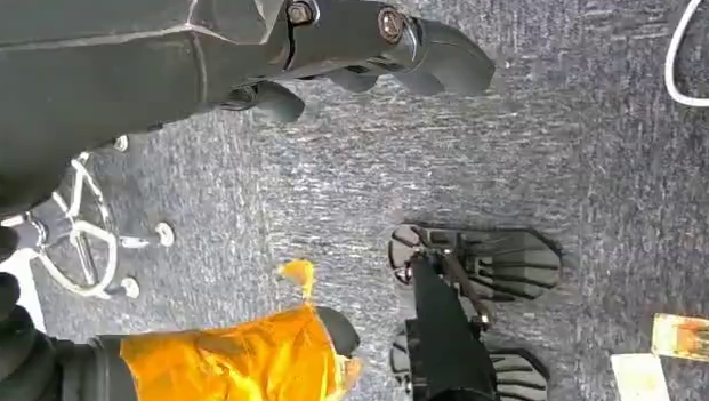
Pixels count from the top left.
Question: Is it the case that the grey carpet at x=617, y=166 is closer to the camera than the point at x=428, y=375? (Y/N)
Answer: N.

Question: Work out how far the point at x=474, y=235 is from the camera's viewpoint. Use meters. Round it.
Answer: 0.66 meters.

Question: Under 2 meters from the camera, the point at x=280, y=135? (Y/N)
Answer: Y.

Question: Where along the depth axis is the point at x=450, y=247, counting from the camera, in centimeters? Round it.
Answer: 67 centimeters.

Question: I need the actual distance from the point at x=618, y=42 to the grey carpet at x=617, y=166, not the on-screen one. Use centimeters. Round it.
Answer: 14 centimeters.

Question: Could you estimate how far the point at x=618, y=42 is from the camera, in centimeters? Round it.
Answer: 54 centimeters.

